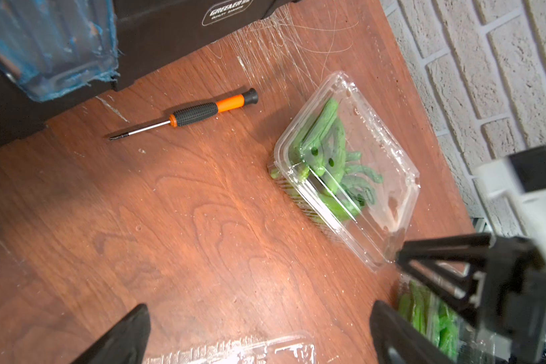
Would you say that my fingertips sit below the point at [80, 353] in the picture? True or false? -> False
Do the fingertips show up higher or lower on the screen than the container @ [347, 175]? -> Lower
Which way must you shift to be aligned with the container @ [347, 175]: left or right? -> Right
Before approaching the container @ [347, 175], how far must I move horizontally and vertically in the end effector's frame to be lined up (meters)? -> 0.101 m right and 0.029 m down
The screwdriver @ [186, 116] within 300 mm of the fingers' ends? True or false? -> True
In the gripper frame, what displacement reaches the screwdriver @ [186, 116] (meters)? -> 0.071 m left, 0.043 m up and 0.144 m forward
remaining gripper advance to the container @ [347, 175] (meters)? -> 0.179 m
